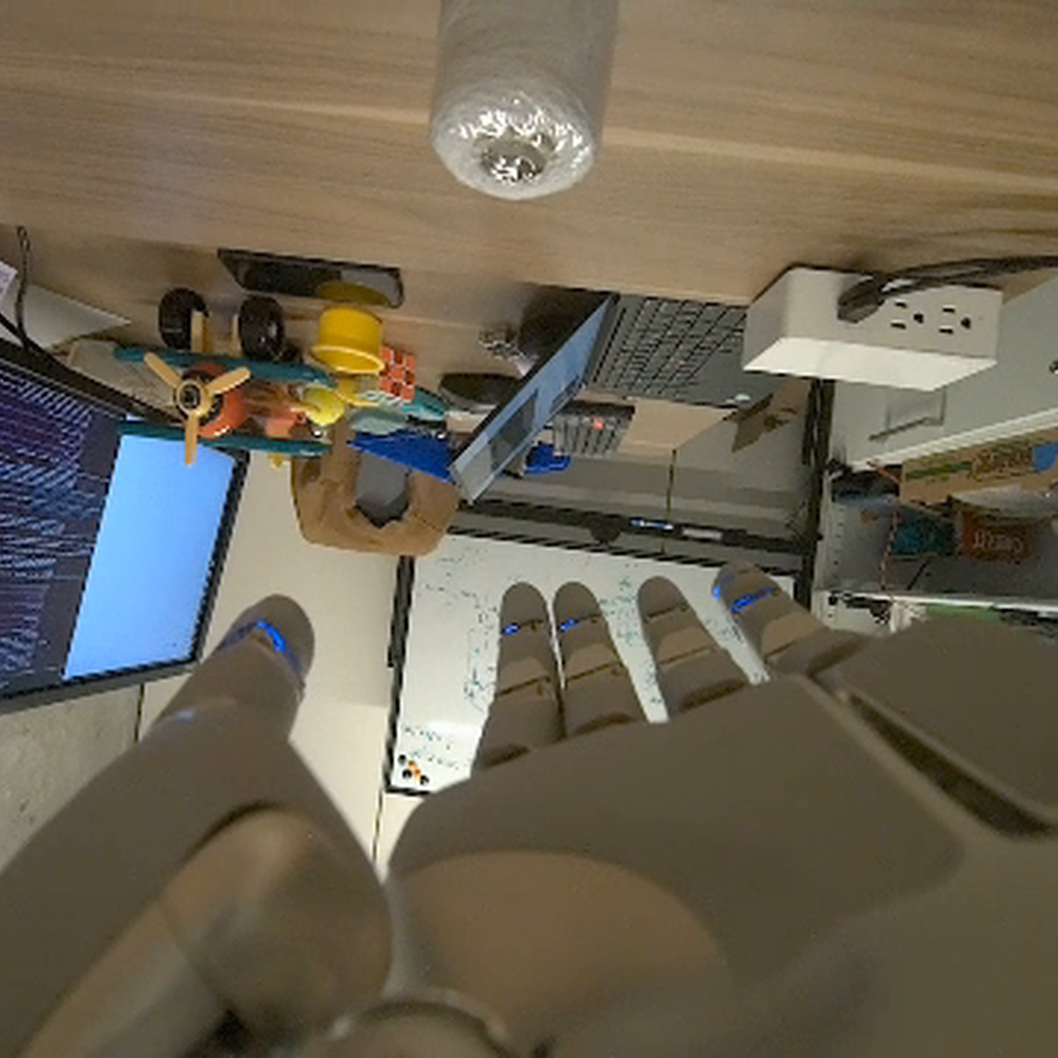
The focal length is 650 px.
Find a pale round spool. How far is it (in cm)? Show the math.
Pixel: (515, 86)
Opposite edges: (436, 89), (603, 103)
Size in the image = sqrt((603 - 436)**2 + (103 - 89)**2) = 168 px
True size ~ 4.4 cm
Depth = focal length * true size / size in the image = 650 * 4.4 / 168 = 17.0 cm
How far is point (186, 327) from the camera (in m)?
0.708
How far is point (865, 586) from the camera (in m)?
1.925
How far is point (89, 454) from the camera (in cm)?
78.4
